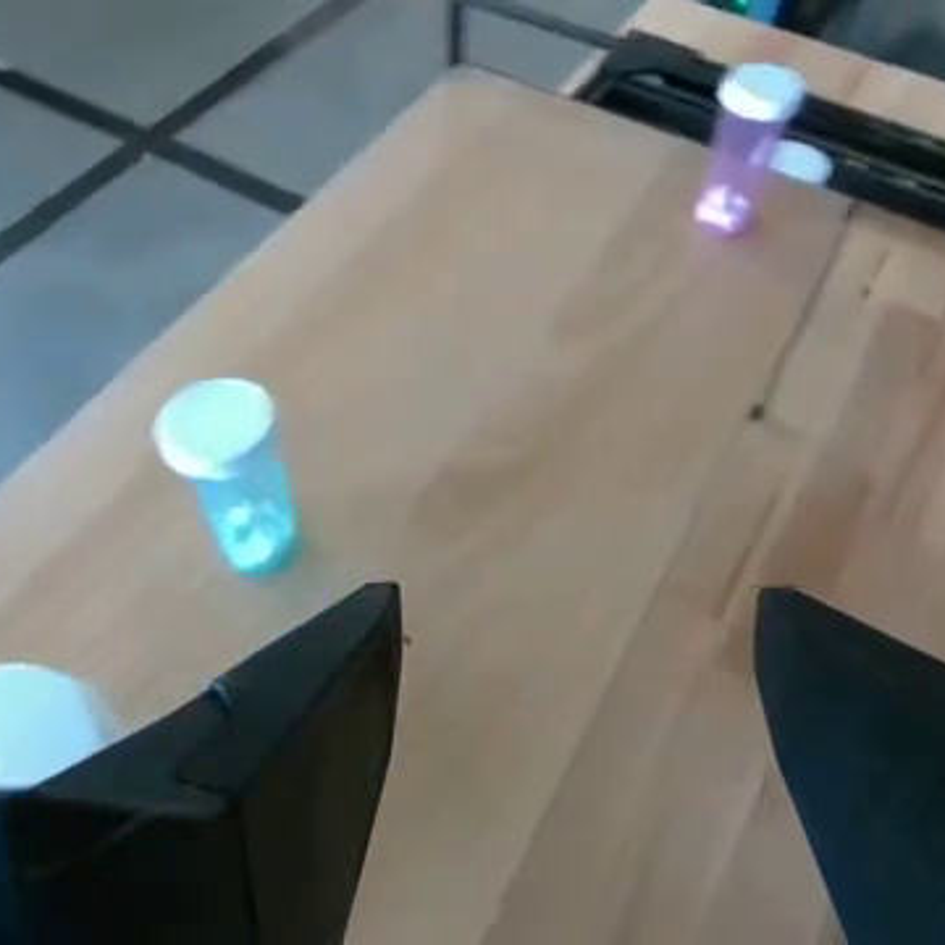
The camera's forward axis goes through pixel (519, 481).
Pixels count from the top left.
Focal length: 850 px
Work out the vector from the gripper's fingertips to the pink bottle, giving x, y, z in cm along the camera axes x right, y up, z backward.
7.7, 15.9, -19.6

